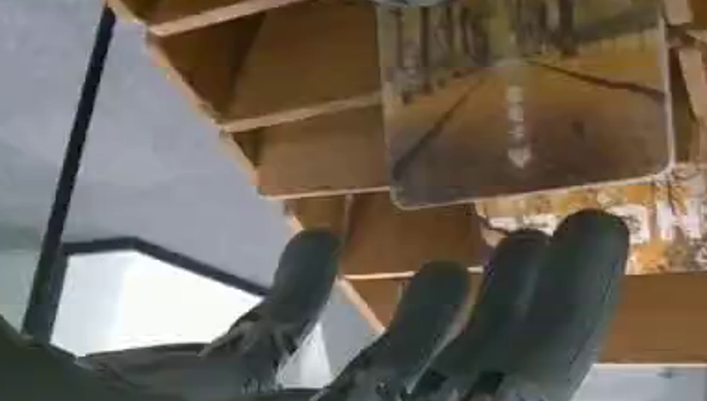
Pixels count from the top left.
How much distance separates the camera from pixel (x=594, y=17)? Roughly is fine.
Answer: 14 cm.
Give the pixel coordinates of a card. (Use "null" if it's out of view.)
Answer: (x=531, y=78)
